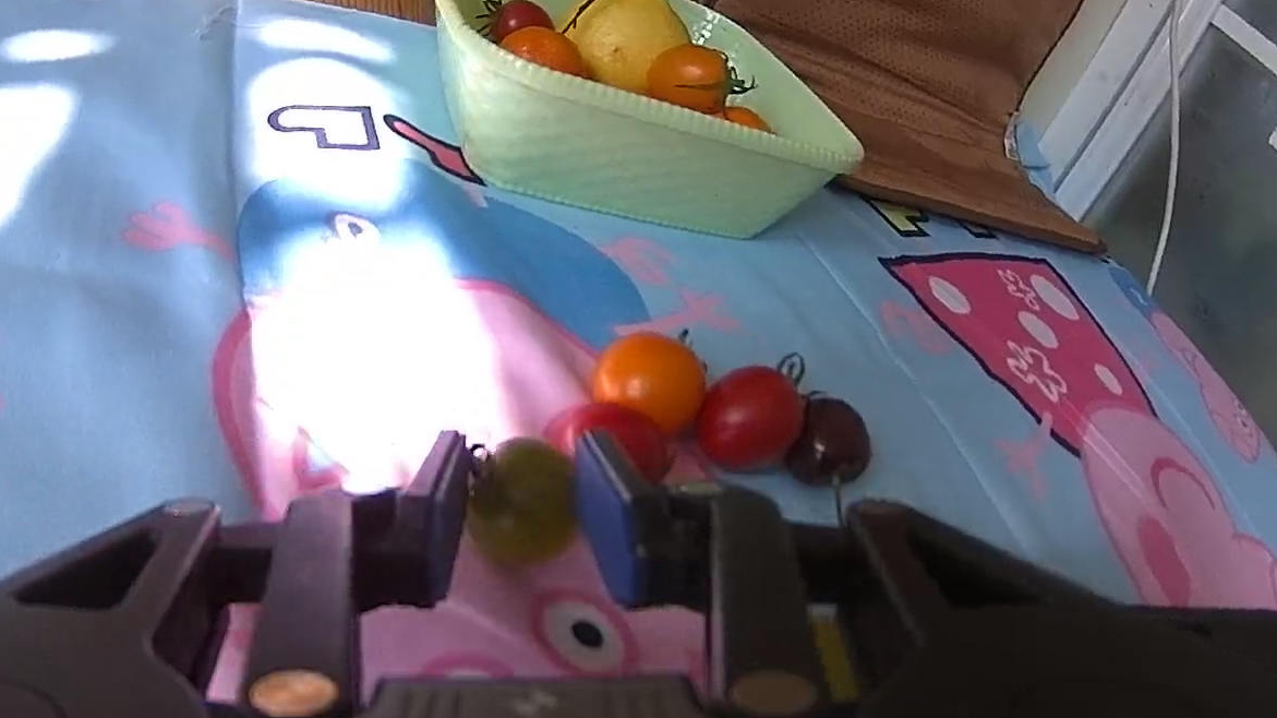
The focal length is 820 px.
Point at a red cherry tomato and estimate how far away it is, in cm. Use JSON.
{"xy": [753, 416], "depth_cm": 20.3}
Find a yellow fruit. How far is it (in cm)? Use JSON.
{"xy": [619, 26], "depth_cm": 33.2}
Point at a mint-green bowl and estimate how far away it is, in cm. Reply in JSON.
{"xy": [546, 135], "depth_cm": 26.6}
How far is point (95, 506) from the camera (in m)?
0.138
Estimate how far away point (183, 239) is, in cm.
20.3
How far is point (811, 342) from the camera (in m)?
0.279
